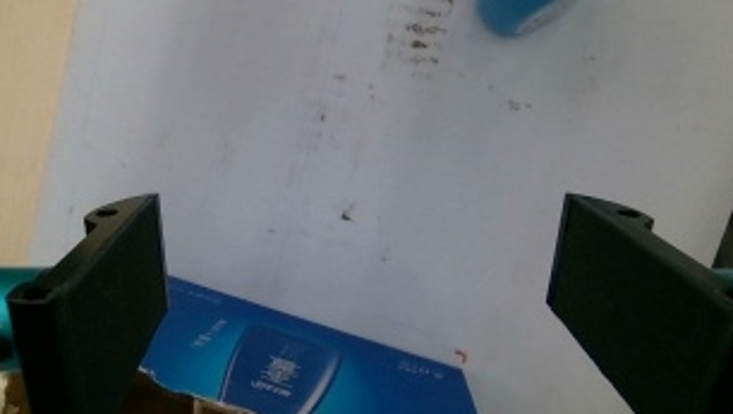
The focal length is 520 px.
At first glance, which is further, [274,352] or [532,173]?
[532,173]

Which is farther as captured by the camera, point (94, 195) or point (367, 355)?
point (94, 195)

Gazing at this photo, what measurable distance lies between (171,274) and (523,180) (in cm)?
27.9

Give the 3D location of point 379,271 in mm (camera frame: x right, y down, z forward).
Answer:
(9, 49, 398)

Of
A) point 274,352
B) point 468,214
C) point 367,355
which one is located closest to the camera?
point 274,352

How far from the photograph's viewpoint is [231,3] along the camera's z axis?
383 millimetres

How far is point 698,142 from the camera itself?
386 mm

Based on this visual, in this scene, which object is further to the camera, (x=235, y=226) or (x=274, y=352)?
(x=235, y=226)

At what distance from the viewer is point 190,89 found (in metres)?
0.389

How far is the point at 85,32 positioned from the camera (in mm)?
387

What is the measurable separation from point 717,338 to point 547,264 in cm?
33.3

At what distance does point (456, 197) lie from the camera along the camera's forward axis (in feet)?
1.285

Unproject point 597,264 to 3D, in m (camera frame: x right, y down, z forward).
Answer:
(0.043, 0.011, 0.101)

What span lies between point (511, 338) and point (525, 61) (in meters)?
0.203

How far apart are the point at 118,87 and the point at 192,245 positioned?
0.450 feet

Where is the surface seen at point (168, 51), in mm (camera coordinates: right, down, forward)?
(-152, -120, 387)

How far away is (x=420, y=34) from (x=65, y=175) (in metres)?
0.299

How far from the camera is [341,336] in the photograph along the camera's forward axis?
15.37 inches

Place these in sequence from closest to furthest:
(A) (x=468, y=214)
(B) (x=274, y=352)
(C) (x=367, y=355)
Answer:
(B) (x=274, y=352) → (C) (x=367, y=355) → (A) (x=468, y=214)

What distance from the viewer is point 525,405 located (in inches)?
15.93

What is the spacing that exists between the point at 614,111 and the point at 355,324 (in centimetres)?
24.2

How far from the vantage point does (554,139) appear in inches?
15.22

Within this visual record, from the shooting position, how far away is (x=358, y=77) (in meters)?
0.385
